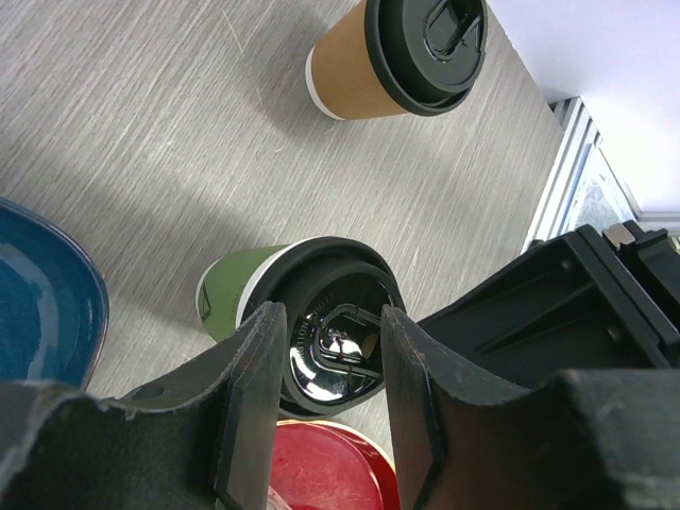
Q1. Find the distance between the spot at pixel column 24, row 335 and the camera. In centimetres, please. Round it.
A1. It's 21 cm away.

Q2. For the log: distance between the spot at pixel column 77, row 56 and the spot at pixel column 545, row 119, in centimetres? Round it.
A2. Estimated: 50 cm.

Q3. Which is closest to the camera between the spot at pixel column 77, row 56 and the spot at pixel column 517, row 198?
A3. That would be the spot at pixel column 77, row 56.

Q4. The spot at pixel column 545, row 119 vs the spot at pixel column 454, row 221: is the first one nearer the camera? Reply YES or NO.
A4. NO

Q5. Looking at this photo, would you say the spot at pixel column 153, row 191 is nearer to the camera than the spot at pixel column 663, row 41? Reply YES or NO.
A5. YES

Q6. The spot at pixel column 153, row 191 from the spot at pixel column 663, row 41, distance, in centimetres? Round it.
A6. Looks like 53 cm.

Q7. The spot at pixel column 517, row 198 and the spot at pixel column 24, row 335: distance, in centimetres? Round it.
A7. roughly 47 cm

